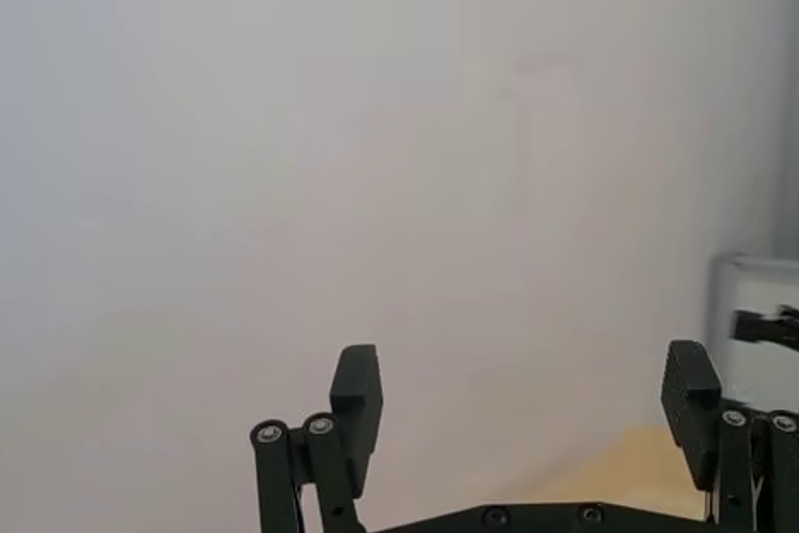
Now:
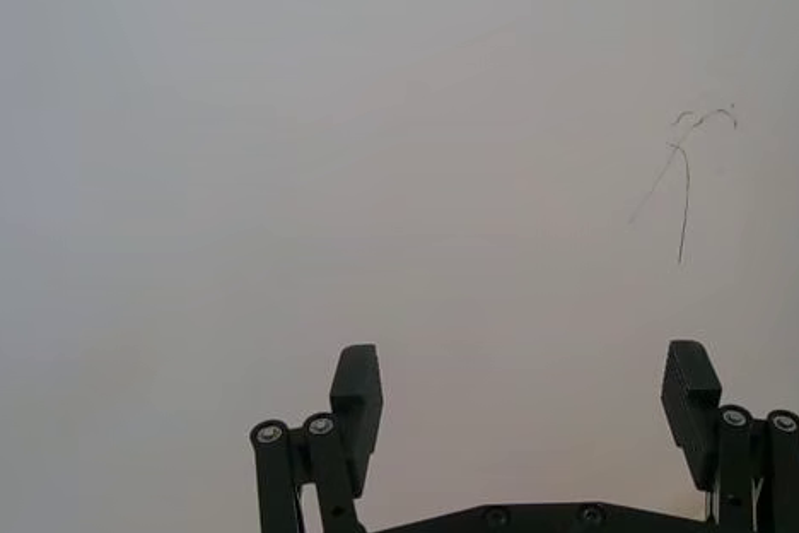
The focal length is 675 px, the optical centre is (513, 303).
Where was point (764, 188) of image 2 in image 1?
[603, 135]
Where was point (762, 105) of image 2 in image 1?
[601, 42]
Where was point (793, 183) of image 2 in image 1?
[635, 132]
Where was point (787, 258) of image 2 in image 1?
[629, 213]
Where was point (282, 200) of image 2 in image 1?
out of view
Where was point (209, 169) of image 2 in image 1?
out of view
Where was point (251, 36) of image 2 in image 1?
out of view
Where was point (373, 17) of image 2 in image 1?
out of view
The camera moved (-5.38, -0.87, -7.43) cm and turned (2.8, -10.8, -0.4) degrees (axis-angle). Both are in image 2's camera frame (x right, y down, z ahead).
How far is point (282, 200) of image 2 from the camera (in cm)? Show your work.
Same point in image 1: out of view, so can't triangulate
Estimated depth ~ 37.2 cm
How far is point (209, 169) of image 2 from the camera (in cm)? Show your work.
Same point in image 1: out of view, so can't triangulate
Estimated depth ~ 34.4 cm
